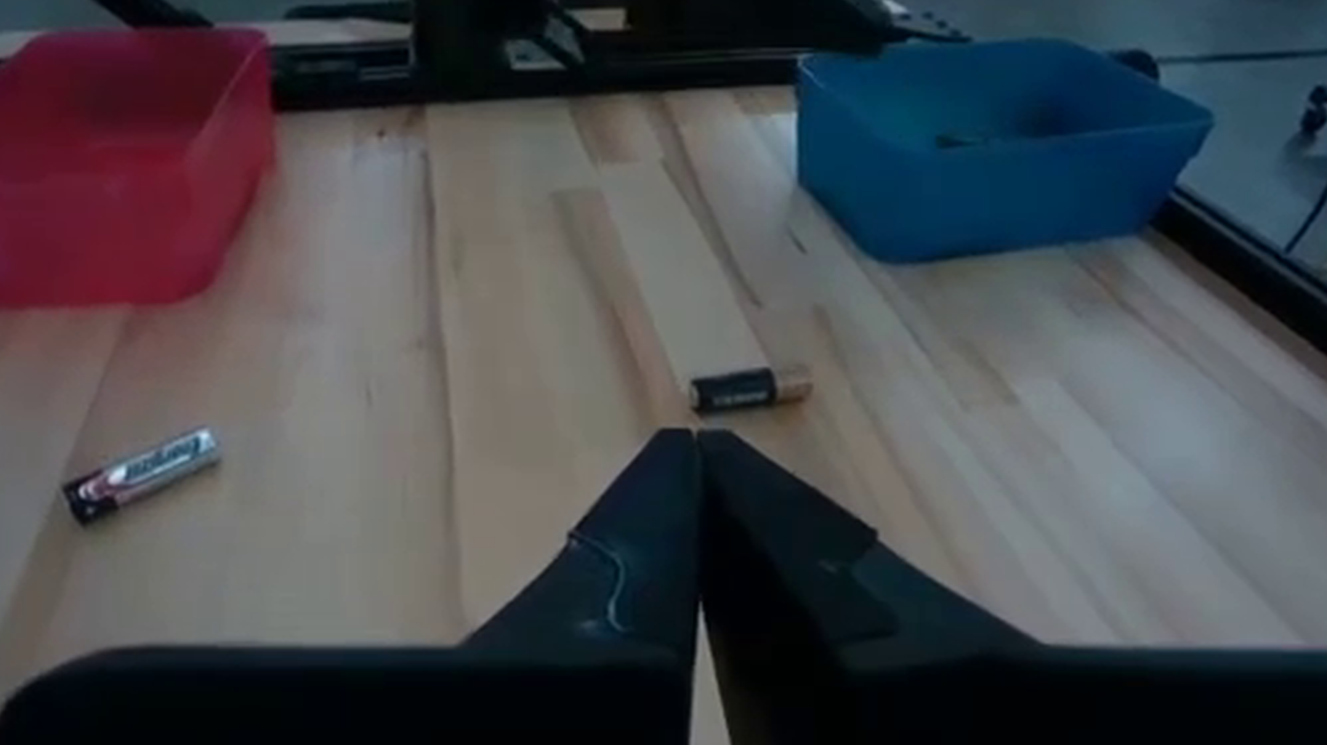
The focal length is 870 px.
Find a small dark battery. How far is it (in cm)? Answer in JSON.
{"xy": [751, 389], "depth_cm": 34.1}
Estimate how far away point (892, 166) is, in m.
0.408
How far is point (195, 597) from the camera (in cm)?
27.2
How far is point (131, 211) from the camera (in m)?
0.363
